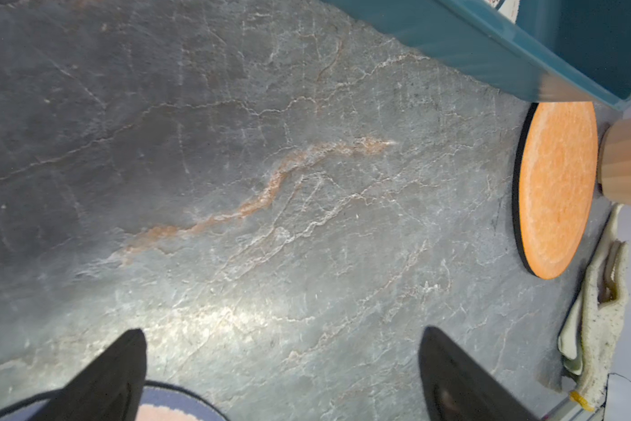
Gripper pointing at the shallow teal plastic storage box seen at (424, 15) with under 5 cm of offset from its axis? No
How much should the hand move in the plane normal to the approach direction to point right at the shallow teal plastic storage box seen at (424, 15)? Right 7.0 cm, up 8.6 cm
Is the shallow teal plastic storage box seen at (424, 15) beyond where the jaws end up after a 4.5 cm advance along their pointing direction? Yes
